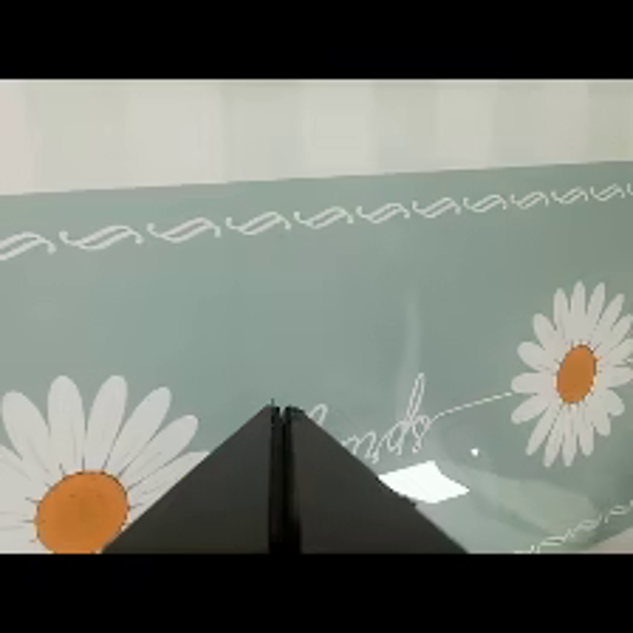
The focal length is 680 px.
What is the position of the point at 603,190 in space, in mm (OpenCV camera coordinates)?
(187, -83, 412)

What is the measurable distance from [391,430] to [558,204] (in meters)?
0.166

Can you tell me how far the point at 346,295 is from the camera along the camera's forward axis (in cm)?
32.8

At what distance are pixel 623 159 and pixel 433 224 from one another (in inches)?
6.10

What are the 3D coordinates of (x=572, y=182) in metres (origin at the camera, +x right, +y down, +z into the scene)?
(0.162, -0.085, 0.397)

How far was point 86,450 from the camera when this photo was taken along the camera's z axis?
10.81 inches

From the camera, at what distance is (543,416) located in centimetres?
42.2

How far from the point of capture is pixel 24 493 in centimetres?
26.5

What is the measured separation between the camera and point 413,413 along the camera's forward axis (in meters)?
0.364

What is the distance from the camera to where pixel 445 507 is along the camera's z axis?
0.389 metres

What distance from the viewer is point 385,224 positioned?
1.091 feet

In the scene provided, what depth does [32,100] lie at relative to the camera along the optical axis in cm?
24.2

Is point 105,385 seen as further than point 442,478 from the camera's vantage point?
No

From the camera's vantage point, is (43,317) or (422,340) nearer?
(43,317)

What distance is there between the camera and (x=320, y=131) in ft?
0.999

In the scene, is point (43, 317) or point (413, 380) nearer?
point (43, 317)

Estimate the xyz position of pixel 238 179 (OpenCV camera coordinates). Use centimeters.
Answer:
(-2.4, -6.3, 28.8)

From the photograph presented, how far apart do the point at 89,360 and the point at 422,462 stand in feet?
0.639

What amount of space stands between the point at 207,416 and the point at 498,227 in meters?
0.192

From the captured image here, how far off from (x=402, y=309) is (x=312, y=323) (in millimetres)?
55

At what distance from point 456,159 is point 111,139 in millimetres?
178
